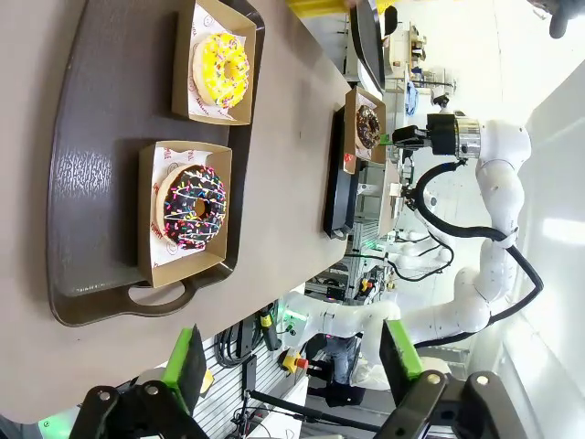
nearest pick (pixel x=475, y=75, pixel x=361, y=143):
pixel x=361, y=143
closer to camera (pixel x=360, y=259 vs pixel x=402, y=227):
pixel x=360, y=259
pixel x=402, y=227 to pixel x=361, y=143 straight line (cm):
308
pixel x=550, y=131 / pixel x=230, y=299 distance (cm):
405
